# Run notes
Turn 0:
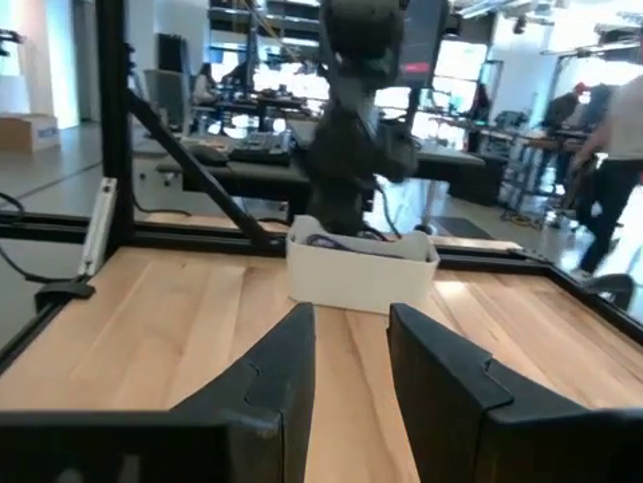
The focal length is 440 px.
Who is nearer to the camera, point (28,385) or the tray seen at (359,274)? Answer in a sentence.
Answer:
In the depth comparison of point (28,385) and the tray seen at (359,274), the closer one is point (28,385).
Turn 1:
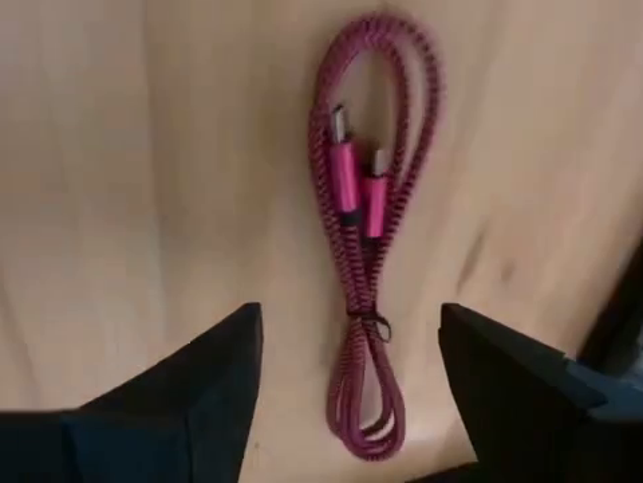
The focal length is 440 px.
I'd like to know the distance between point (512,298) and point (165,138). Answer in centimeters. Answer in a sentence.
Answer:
Point (512,298) and point (165,138) sit about 16.0cm from each other.
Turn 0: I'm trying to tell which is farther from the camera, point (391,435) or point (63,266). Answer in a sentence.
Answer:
Depth comparison of point (391,435) and point (63,266): the farther is point (63,266).
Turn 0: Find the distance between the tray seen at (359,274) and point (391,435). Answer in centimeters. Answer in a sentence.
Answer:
The direct distance between the tray seen at (359,274) and point (391,435) works out to 21.5cm.
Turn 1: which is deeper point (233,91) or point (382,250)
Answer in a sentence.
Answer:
When point (233,91) and point (382,250) are compared by camera distance, the farther is point (382,250).
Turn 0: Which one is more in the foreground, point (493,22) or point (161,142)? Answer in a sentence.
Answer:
Between point (493,22) and point (161,142), the one more in the foreground is point (161,142).
